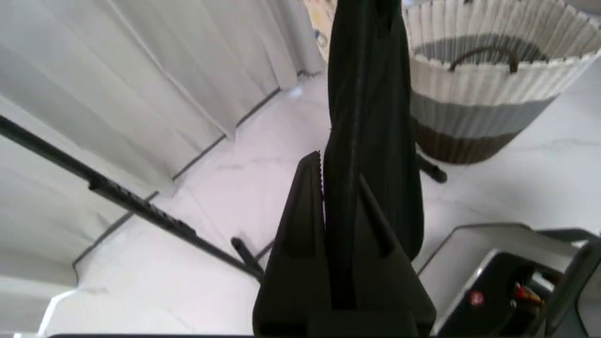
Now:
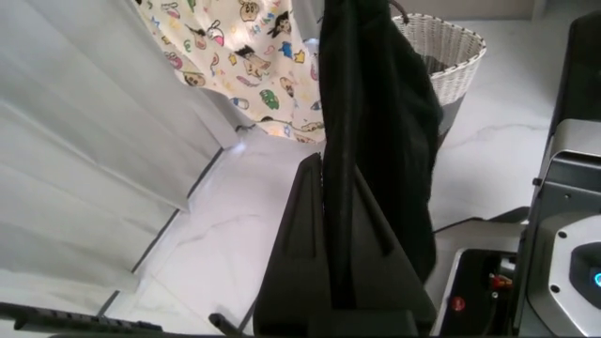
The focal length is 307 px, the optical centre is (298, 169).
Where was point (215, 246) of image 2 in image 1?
[251, 179]
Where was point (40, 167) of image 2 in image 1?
[117, 60]
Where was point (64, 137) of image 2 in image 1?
[142, 37]
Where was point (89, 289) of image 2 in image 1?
[135, 182]
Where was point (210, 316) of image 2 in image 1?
[232, 239]
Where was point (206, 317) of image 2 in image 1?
[228, 239]
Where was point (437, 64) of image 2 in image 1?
[538, 54]
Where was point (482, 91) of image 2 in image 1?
[575, 99]
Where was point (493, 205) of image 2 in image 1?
[543, 218]
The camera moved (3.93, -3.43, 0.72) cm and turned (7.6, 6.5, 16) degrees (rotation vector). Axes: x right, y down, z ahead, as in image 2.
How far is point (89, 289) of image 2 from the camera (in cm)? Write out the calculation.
In image 1: (135, 182)
Lens distortion: small
Corrected for the turn = (135, 182) rotated by (-7.6, -6.5, -16) degrees = (100, 279)
Shift in x = 100 - 89 = 11 px
Pixels from centre = 100 - 298 = -198 px
Depth = (focal length · move right - pixels from centre · move ahead) / shift = (307 · 3.93 - (-198) · 0.72) / 11 = (1206.51 - (-142.56)) / 11 = 1349.07 / 11 = 122.6 cm
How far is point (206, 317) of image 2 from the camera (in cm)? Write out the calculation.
In image 1: (228, 239)
Lens distortion: small
Corrected for the turn = (228, 239) rotated by (-7.6, -6.5, -16) degrees = (217, 309)
Shift in x = 217 - 206 = 11 px
Pixels from centre = 217 - 298 = -81 px
Depth = (focal length · move right - pixels from centre · move ahead) / shift = (307 · 3.93 - (-81) · 0.72) / 11 = (1206.51 - (-58.32)) / 11 = 1264.83 / 11 = 115.0 cm
